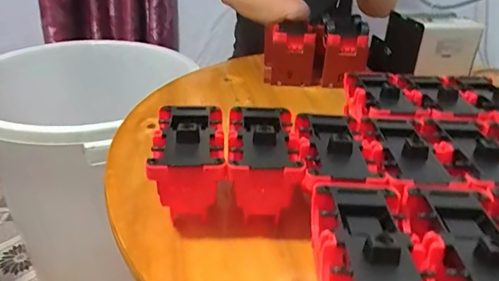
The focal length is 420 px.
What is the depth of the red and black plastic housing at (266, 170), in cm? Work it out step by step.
Endpoints: (275, 107), (276, 221)
Real size ≈ 13.3 cm
Size in pixels = sqrt((276 - 275)^2 + (221 - 107)^2) = 114 px
Distance = focal length * real size / size in pixels = 420 * 13.3 / 114 = 49.0 cm
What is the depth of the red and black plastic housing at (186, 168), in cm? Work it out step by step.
Endpoints: (174, 106), (174, 218)
Real size ≈ 13.1 cm
Size in pixels = 218 - 106 = 112 px
Distance = focal length * real size / size in pixels = 420 * 13.1 / 112 = 49.1 cm
